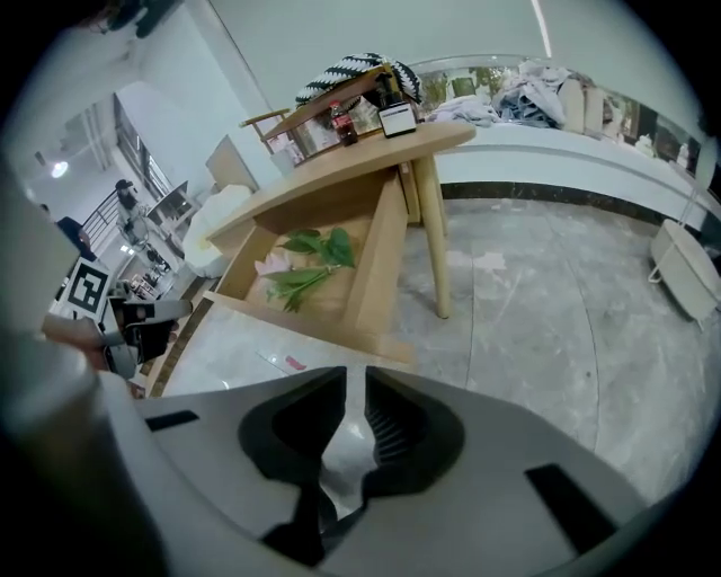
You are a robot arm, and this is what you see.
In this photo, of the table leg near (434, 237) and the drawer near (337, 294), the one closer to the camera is the drawer.
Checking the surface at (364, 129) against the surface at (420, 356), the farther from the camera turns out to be the surface at (364, 129).
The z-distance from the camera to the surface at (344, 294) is 239 millimetres.
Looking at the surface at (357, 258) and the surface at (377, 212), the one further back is the surface at (357, 258).
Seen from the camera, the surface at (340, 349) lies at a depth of 541 millimetres.
